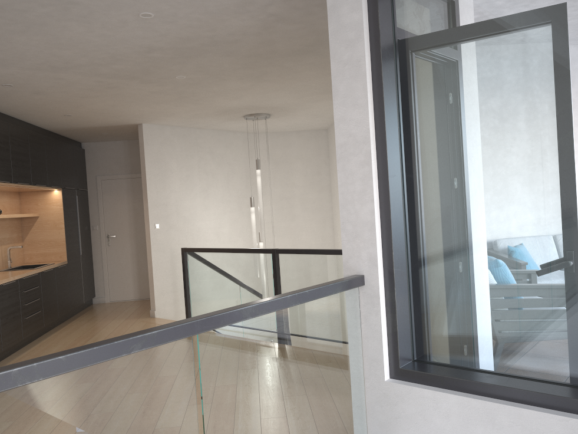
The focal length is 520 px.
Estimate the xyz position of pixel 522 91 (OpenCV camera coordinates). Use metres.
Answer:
(0.96, -0.52, 2.16)

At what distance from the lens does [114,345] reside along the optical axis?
4.94 feet

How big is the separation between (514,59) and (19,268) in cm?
680

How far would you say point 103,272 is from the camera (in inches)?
345

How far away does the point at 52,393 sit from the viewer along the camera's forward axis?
1.39m

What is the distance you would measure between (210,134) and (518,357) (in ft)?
21.6

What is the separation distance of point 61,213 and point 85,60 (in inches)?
155

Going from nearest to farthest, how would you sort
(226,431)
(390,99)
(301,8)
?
1. (226,431)
2. (390,99)
3. (301,8)

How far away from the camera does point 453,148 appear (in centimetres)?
236

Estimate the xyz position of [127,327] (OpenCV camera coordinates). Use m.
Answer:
(-2.09, 1.43, 6.76)

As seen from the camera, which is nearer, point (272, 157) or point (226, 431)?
point (226, 431)

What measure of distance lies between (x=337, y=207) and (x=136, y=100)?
385 cm

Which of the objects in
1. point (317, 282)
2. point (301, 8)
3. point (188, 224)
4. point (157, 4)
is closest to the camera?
point (157, 4)

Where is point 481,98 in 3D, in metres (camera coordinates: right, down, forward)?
(0.83, -0.51, 2.27)

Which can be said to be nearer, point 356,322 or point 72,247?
point 356,322

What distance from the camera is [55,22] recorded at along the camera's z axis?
10.8 ft

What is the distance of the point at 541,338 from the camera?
7.11ft

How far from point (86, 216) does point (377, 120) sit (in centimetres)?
719

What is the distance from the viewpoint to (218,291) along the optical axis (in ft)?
20.1

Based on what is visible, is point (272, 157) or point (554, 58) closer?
point (554, 58)

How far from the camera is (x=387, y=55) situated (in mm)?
2474

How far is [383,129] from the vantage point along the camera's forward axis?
2.44 metres

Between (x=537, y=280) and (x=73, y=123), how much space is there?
6.26m
